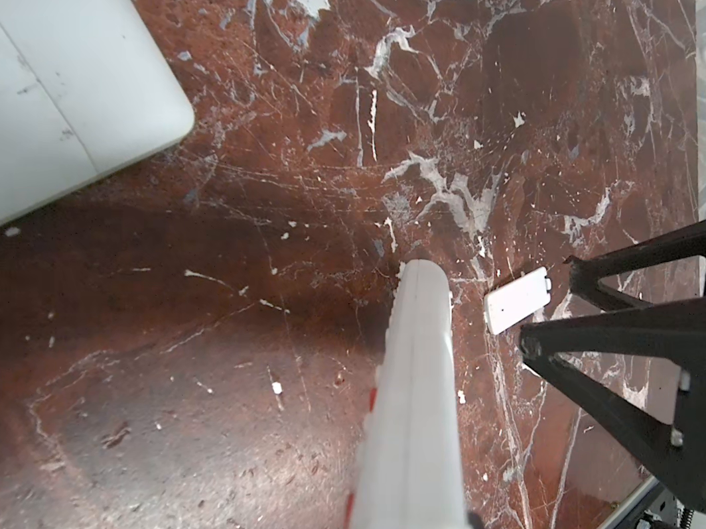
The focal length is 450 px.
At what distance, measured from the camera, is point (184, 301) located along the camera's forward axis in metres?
0.171

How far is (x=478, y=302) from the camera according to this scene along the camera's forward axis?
26.6 cm

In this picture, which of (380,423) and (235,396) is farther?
(235,396)

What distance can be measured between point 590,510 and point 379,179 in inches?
12.70

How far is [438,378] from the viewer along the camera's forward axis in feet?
0.301

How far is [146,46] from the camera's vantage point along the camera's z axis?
0.153 m

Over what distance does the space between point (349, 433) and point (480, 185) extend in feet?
0.513

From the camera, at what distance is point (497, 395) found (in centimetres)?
27.5

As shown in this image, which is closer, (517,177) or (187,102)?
(187,102)

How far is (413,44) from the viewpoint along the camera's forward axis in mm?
240

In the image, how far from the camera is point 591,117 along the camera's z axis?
356 millimetres

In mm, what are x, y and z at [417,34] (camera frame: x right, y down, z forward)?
(36, -114, 241)

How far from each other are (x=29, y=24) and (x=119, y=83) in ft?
0.073

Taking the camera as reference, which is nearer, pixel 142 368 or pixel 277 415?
pixel 142 368

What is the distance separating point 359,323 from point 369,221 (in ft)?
0.151

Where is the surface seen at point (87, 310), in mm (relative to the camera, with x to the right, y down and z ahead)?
(-83, 14, 155)

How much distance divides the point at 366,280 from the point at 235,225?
66 mm

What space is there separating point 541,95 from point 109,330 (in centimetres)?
29.6

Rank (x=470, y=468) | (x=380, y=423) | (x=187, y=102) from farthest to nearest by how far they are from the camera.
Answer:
1. (x=470, y=468)
2. (x=187, y=102)
3. (x=380, y=423)

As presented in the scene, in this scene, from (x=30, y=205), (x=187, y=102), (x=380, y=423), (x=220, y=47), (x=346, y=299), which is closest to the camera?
(x=380, y=423)

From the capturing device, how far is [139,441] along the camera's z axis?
0.162 metres

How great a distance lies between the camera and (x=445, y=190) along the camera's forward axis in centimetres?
25.1

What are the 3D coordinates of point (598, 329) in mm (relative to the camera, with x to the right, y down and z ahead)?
(86, 21, 146)
